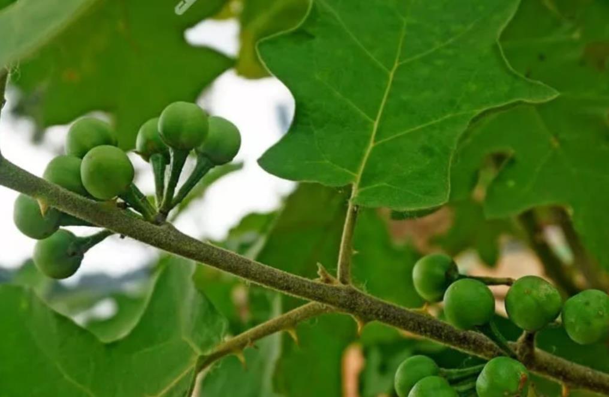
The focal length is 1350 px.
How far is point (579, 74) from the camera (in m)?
0.401
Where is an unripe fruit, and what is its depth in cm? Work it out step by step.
Position in the image: (533, 303)
Edge pixels: (505, 300), (561, 306)
Span in the image = sqrt((561 - 505)^2 + (306 - 300)^2) = 56 px
Actual span: about 1.2 cm
Depth = focal length * actual span / span in the image = 1350 * 1.2 / 56 = 28.9 cm
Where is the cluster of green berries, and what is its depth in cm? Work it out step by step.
Position in the image: (117, 176)
Edge pixels: (24, 233), (223, 118)
Span in the image = sqrt((223 - 24)^2 + (233 - 118)^2) = 230 px
Actual span: about 4.9 cm
Depth = focal length * actual span / span in the image = 1350 * 4.9 / 230 = 28.8 cm
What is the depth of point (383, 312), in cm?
29.5
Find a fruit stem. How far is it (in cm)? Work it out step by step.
Position in the image: (173, 179)
Edge pixels: (163, 215), (181, 150)
Span in the image = sqrt((181 - 163)^2 + (215 - 150)^2) = 67 px
Actual span: about 1.4 cm
Depth = focal length * actual span / span in the image = 1350 * 1.4 / 67 = 28.2 cm
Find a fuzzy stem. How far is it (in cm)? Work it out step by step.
Position in the image: (263, 332)
Edge pixels: (197, 363), (324, 305)
Span in the image = sqrt((324 - 197)^2 + (363 - 305)^2) = 140 px
Actual span: about 3.3 cm
Depth = focal length * actual span / span in the image = 1350 * 3.3 / 140 = 31.8 cm
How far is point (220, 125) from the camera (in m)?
0.298
